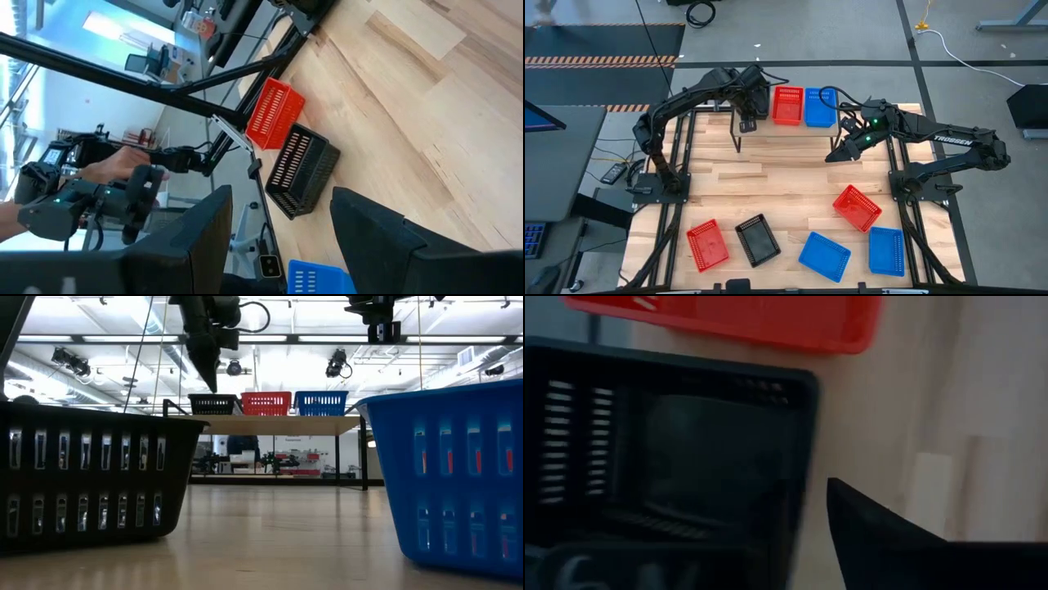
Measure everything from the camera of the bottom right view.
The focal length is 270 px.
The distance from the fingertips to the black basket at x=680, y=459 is twenty-two centimetres.
